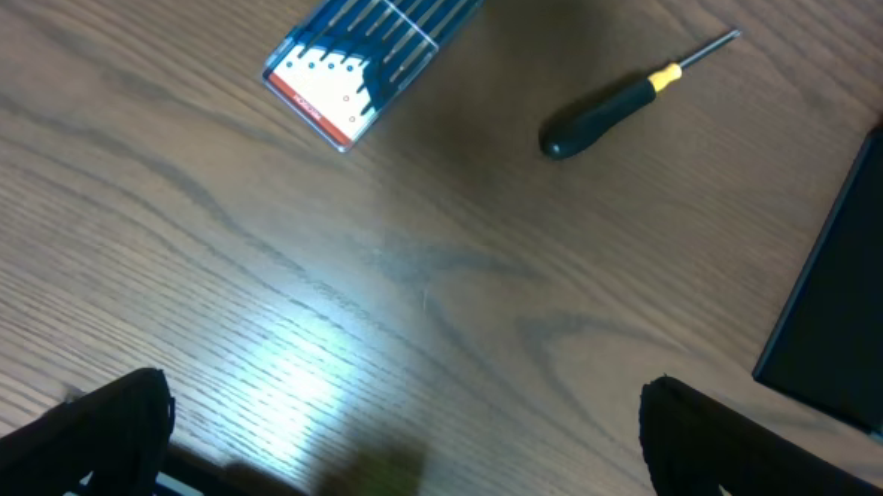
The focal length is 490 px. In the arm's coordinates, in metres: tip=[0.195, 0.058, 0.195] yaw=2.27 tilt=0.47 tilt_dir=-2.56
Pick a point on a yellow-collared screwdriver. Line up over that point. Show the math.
Yellow-collared screwdriver: pixel (570, 136)
Going straight down, the gripper lands at: (387, 285)
Offset right in the image ≈ 0.108 m
Offset up in the image ≈ 0.092 m
Image right, in the arm's axes = (cos(yaw), sin(yaw)) = (cos(2.27), sin(2.27)) = (-0.644, 0.765)
Image up, in the arm's axes = (-sin(yaw), cos(yaw)) = (-0.765, -0.644)
Move = offset right × image right + offset up × image up = 0.108 × (-0.644, 0.765) + 0.092 × (-0.765, -0.644) = (-0.140, 0.023) m
Goal = tip + move = (0.195, 0.058) + (-0.140, 0.023) = (0.055, 0.081) m
Distance to move = √((-0.140)² + 0.023²) = 0.142 m
Lined up already (within 0.02 m)? 0.142 ≥ 0.02, so no
